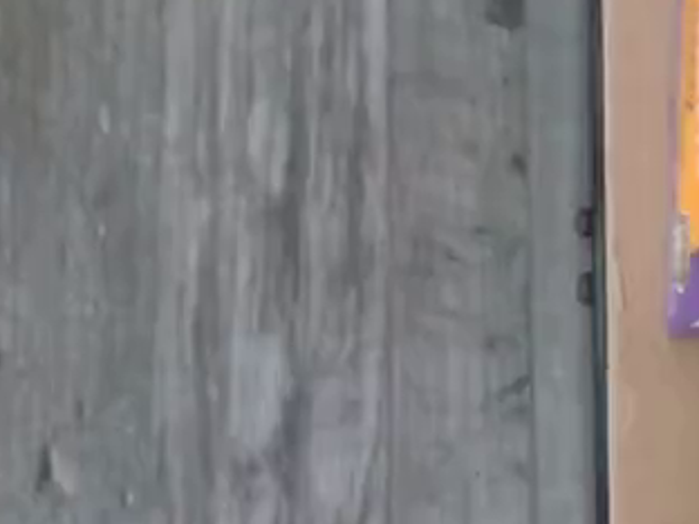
Query: Could you estimate how far point 632,90 is from the camera in meters? Leave out the unit.
Result: 0.387
Query: How far back from the lens is point 211,283 in meters? Leave out the unit.
Result: 0.449
Query: Quick one: depth of point 404,189 in meters? Leave out the unit.
Result: 0.453
Query: Please tell me the depth of point 366,274 as seen from the camera. Report lengths in meters. Leave out the unit.
Result: 0.448
